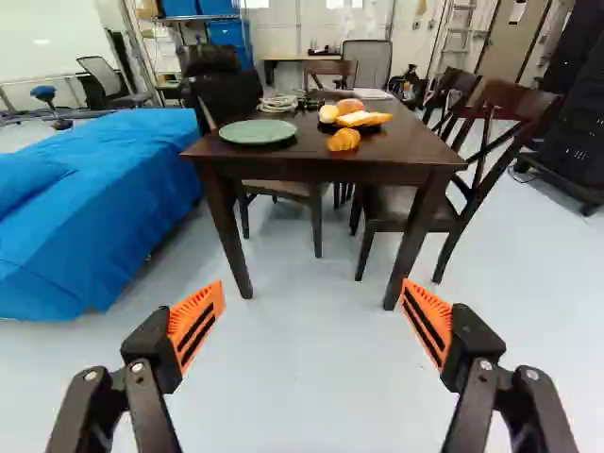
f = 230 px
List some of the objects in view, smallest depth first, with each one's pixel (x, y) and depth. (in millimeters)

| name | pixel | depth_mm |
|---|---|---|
| bread roll | [344, 139] | 655 |
| green plate | [256, 132] | 760 |
| bread roll | [328, 113] | 829 |
| bed with blue sheet | [83, 208] | 833 |
| bread roll | [345, 107] | 884 |
| dark wooden chair | [385, 209] | 971 |
| coiled white cable | [278, 104] | 1010 |
| dark wooden chair | [219, 98] | 1037 |
| dark wooden chair | [344, 69] | 1590 |
| black office chair | [373, 58] | 2120 |
| black office chair | [96, 66] | 2676 |
| blue storage bin | [229, 31] | 2926 |
| blue storage bin | [246, 61] | 3316 |
| metal ladder | [455, 39] | 3965 |

